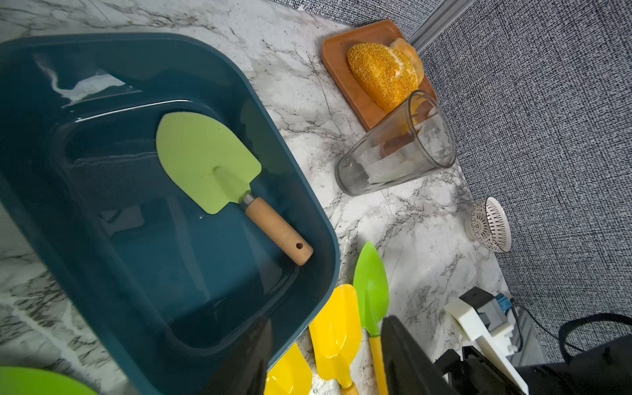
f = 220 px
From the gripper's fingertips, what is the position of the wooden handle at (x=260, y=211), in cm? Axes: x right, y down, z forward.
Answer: (-6.2, -4.0, 12.5)
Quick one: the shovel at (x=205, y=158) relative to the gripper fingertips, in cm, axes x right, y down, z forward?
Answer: (-11.6, -9.0, 12.2)
